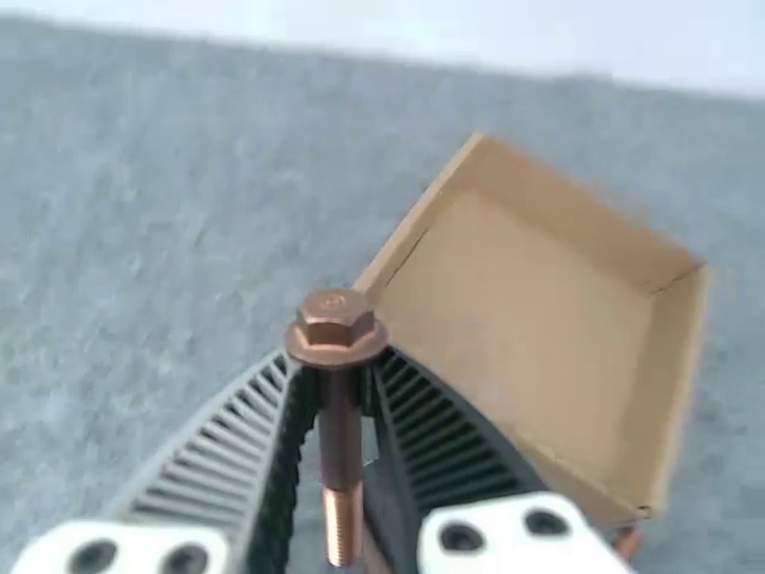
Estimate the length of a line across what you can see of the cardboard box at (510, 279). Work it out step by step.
Real size ≈ 15.9 cm
Edge pixels: (417, 203), (681, 419)
Size in pixels = √((681 - 417)² + (419 - 203)²) = 341 px
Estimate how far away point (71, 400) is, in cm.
23.2
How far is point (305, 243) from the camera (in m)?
0.30
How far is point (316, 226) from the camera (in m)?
0.31
